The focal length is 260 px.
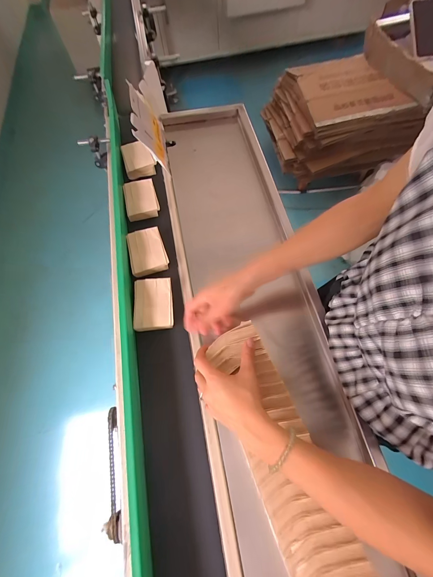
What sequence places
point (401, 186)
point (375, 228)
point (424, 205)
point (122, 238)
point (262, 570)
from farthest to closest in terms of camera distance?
point (262, 570)
point (122, 238)
point (375, 228)
point (401, 186)
point (424, 205)

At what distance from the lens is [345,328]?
38.8 cm

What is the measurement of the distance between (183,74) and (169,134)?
2.081m

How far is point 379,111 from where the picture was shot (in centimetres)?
137.4

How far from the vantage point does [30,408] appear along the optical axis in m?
1.655

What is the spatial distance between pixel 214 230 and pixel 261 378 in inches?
34.14

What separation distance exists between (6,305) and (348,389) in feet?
7.225

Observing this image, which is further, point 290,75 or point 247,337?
point 290,75

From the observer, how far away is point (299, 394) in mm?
619

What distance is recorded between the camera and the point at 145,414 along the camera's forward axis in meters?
0.697

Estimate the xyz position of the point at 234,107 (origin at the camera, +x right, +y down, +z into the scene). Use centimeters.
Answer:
(5.4, -55.0, 77.7)

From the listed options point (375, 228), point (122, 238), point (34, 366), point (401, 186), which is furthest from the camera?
point (34, 366)

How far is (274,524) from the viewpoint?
13.15 inches

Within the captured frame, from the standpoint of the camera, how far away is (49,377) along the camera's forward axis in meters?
1.842

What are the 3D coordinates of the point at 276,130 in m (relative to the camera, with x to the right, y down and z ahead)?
(0.380, -1.005, 1.630)

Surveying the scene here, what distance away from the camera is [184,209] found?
1043mm

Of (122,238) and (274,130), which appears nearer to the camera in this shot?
(122,238)

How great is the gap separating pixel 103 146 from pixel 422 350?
846mm

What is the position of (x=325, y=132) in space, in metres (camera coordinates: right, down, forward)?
(0.590, -0.844, 1.385)

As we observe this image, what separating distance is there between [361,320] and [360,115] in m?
1.542

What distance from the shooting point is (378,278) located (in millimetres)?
265

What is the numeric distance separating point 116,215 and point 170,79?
7.462 ft

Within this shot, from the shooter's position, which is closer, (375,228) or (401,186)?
(401,186)
